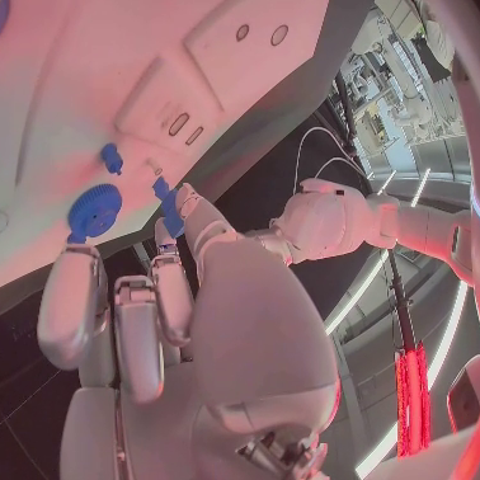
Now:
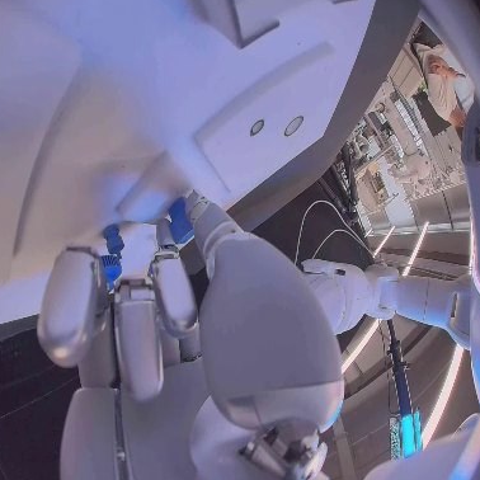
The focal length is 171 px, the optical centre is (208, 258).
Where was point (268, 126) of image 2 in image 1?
[253, 32]
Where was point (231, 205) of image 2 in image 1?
[227, 128]
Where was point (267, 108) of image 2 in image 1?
[250, 15]
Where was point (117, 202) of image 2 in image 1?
[114, 115]
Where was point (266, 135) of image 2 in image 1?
[252, 42]
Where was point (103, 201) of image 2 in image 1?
[100, 113]
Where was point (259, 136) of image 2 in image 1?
[246, 42]
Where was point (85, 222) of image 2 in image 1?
[84, 140]
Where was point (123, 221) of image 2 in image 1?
[121, 136]
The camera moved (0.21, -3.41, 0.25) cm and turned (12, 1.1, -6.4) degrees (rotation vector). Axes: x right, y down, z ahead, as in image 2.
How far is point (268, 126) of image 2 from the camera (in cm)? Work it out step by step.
Match in image 1: (253, 32)
Lens distortion: too large to triangulate
Estimated depth ~ 11.2 cm
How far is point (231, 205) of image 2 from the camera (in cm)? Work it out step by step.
Match in image 1: (227, 128)
Lens distortion: too large to triangulate
Estimated depth ~ 22.9 cm
